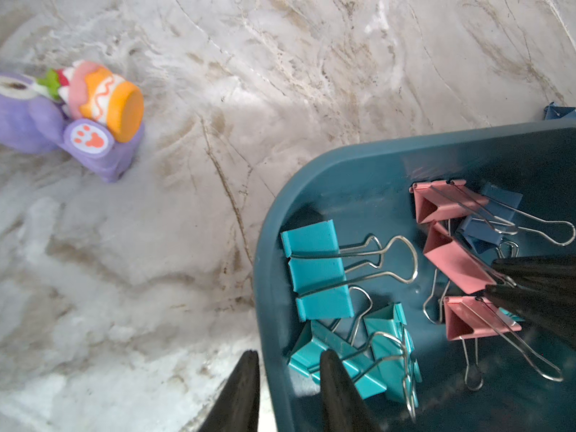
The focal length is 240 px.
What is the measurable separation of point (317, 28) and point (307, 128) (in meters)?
0.075

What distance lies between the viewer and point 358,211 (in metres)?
0.160

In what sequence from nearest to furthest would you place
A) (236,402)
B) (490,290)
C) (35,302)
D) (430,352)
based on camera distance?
(236,402)
(35,302)
(490,290)
(430,352)

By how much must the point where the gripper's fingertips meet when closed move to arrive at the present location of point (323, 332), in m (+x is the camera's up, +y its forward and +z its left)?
(-0.009, 0.043, -0.019)

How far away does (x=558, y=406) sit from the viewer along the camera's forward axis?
146 mm

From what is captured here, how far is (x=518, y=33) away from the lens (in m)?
0.250

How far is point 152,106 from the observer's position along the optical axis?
0.141m

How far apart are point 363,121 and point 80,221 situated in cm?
18.4

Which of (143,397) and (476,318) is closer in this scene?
(143,397)

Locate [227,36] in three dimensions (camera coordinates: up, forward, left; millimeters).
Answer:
(108, 160, 39)

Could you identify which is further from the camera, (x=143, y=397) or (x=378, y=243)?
(x=378, y=243)

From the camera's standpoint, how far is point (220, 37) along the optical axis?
0.159 m

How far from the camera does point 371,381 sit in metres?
0.141

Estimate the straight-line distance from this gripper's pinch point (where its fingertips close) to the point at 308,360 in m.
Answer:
0.041

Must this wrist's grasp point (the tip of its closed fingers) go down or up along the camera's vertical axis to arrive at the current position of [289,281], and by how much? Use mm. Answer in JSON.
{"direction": "up", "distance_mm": 18}

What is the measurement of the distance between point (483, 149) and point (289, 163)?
0.107 m

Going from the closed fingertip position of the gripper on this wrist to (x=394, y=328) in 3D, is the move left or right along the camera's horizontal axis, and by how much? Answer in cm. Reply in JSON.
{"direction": "right", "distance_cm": 6.3}

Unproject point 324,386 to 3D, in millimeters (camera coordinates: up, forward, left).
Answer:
(-51, 76, -12)

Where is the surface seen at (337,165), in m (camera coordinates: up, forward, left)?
(0.019, 0.098, -0.020)

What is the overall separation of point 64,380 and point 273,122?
168 millimetres

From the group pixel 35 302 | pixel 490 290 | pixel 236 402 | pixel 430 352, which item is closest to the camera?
pixel 236 402

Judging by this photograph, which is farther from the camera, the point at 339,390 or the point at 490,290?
the point at 490,290

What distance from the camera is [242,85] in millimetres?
158

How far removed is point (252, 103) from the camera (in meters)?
0.159

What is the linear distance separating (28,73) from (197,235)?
4.43 inches

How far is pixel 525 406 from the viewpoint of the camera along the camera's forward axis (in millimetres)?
149
